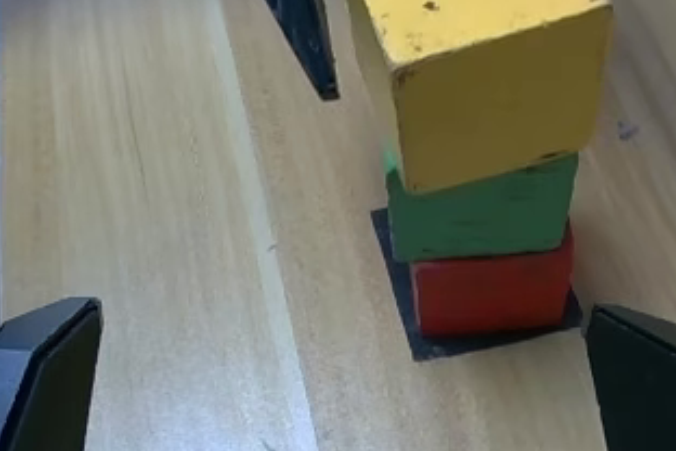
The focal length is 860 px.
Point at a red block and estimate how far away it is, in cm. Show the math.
Pixel: (512, 291)
Opposite edges: (417, 310), (571, 273)
Apparent size = √((571 − 417)² + (310 − 273)²) = 158 px
Real size ≈ 3.9 cm
Distance = focal length × real size ÷ apparent size = 860 × 3.9 ÷ 158 = 21.2 cm
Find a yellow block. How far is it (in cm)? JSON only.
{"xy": [479, 3], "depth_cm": 15.2}
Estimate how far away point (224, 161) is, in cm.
28.6
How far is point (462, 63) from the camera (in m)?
0.151
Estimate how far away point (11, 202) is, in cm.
29.1
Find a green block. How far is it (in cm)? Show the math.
Pixel: (512, 213)
Opposite edges: (389, 205), (569, 210)
Apparent size = √((569 − 389)² + (210 − 205)²) = 180 px
Real size ≈ 4.0 cm
Distance = focal length × real size ÷ apparent size = 860 × 4.0 ÷ 180 = 19.1 cm
